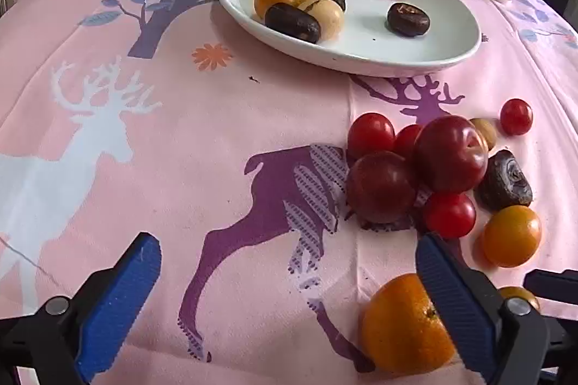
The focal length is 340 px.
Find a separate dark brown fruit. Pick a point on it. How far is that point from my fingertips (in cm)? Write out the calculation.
Where the fingertips would meet: pixel (286, 233), depth ≈ 13.1 cm
Separate dark brown fruit: pixel (287, 19), depth ≈ 21.8 cm
Forward = object depth − fingertip depth = 21.8 − 13.1 = 8.7 cm
Right of the fingertips ≈ 0.0 cm
Down from the fingertips ≈ -12.1 cm
Straight-line distance = √(forward² + right² + down²) = √(8.7² + 0.0² + (-12.1)²) = 14.9 cm
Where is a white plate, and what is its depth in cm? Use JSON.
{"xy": [366, 47], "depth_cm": 26.8}
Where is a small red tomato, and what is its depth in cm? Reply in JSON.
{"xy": [517, 115], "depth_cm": 22.0}
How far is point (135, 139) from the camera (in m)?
0.197
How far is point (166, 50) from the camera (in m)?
0.254
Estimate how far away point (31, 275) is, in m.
0.130
